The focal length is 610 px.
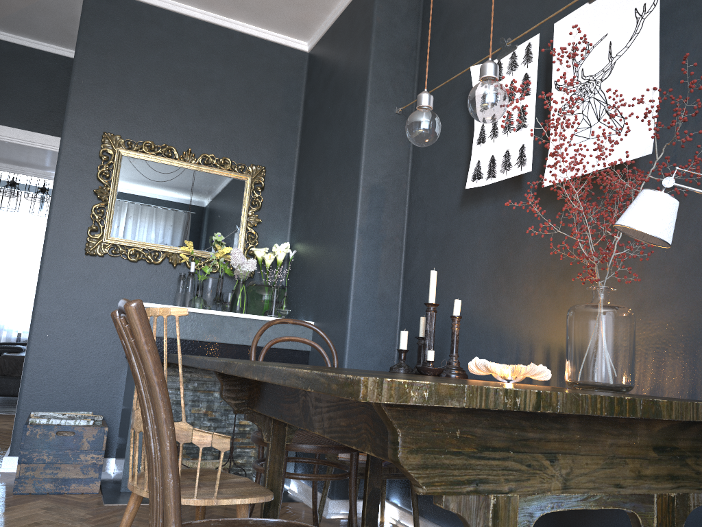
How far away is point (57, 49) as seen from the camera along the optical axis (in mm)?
4758

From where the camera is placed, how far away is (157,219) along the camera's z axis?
3827mm

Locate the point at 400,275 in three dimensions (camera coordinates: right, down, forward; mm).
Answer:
(268, 12, 3282)

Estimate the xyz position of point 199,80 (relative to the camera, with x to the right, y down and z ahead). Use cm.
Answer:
(-101, -128, 405)

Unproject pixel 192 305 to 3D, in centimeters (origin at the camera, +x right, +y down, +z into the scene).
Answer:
(-96, 19, 368)

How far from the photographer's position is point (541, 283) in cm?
229

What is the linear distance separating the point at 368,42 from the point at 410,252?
47.6 inches

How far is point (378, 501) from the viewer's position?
2.25 metres

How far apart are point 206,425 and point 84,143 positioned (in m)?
1.89

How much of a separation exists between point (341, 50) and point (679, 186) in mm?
2931

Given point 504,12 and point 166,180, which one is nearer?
point 504,12

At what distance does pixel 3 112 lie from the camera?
180 inches

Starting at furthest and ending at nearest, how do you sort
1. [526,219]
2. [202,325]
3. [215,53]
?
[215,53] → [202,325] → [526,219]

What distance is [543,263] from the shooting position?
2299 millimetres

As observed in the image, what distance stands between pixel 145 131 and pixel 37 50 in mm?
1619

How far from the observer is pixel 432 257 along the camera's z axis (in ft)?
9.96

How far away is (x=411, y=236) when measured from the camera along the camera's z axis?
326 centimetres

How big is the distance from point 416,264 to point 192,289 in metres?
1.42

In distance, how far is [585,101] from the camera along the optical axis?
6.83 feet

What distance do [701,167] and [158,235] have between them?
3.04 metres

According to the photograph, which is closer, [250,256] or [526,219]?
[526,219]

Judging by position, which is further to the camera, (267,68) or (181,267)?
(267,68)

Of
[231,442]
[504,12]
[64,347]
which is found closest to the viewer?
[504,12]
